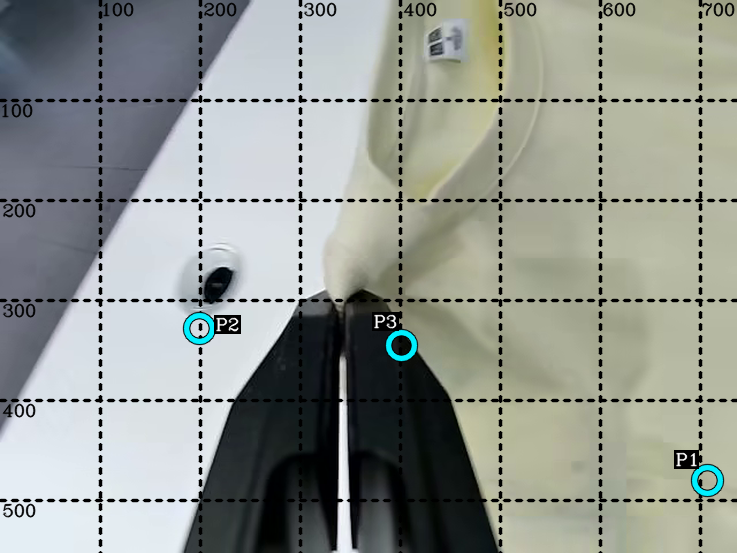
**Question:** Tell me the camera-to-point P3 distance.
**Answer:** Approx. 0.068 metres

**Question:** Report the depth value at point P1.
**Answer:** Approx. 0.124 metres

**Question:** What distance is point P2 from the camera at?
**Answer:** Approx. 0.260 metres

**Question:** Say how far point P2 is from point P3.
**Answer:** Approx. 0.233 metres

